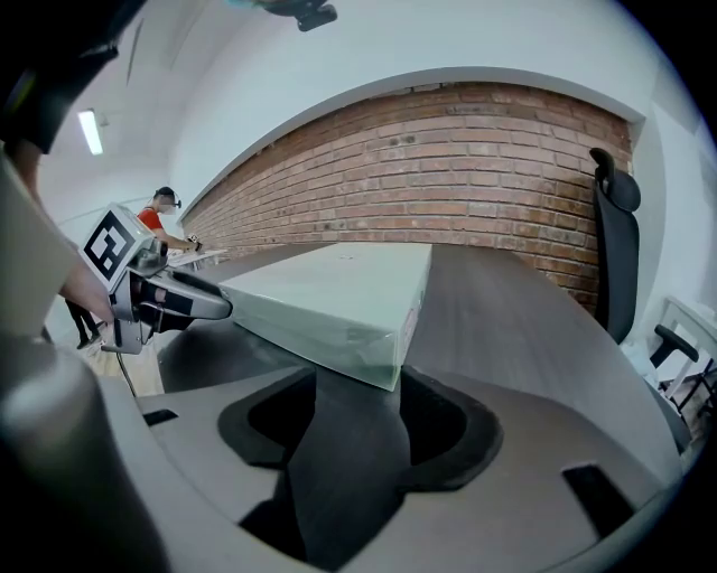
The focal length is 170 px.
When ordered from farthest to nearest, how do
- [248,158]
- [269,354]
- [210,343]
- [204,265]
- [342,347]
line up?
[204,265], [248,158], [210,343], [269,354], [342,347]

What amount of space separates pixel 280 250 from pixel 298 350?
0.822 meters

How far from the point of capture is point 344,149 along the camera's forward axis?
0.690 metres

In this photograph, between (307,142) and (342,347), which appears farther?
(307,142)

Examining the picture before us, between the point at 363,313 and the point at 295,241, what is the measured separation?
1054mm

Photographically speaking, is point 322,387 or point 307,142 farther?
point 307,142

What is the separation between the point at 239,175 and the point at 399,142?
1.311 metres

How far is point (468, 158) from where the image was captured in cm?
48.6

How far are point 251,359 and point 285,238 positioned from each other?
3.571 feet

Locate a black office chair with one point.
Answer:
(612,224)

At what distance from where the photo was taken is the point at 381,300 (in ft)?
0.391

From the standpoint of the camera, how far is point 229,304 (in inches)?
6.20

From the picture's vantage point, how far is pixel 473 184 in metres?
0.516

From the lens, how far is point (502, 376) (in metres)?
0.106

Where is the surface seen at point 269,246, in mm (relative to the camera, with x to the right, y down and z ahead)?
(-668, -268, 1186)

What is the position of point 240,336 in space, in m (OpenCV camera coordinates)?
(-0.125, 0.058, 0.155)

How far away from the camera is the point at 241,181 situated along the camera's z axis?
3.659 feet

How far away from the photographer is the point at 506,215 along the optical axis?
0.495 m
